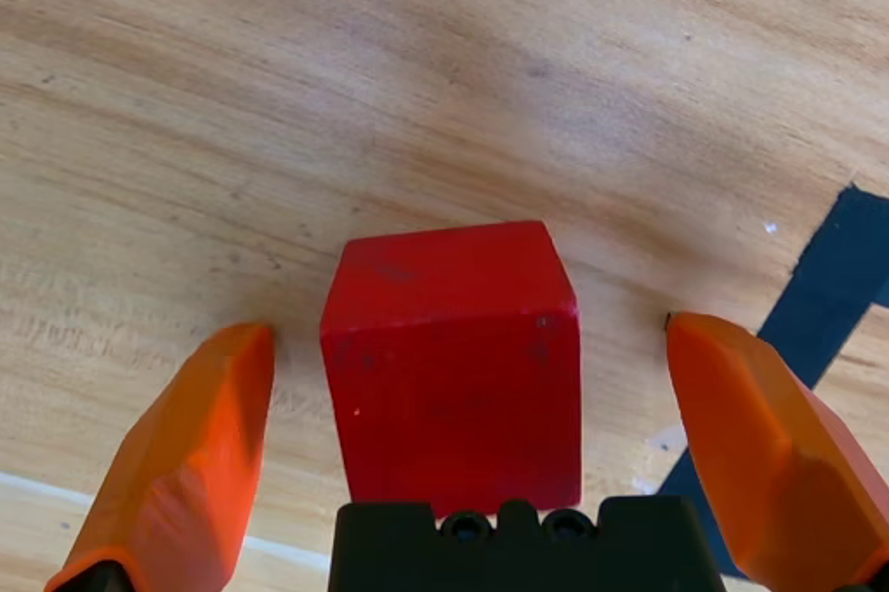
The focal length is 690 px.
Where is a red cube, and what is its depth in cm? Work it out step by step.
Position in the image: (454, 361)
Edges: (326, 380), (581, 362)
Span in the image = √((581 − 326)² + (380 − 362)²) = 256 px
Real span ≈ 3.9 cm
Depth = focal length × real span / span in the image = 690 × 3.9 / 256 = 10.5 cm
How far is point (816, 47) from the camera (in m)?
0.12
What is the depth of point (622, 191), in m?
0.14
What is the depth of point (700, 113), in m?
0.13
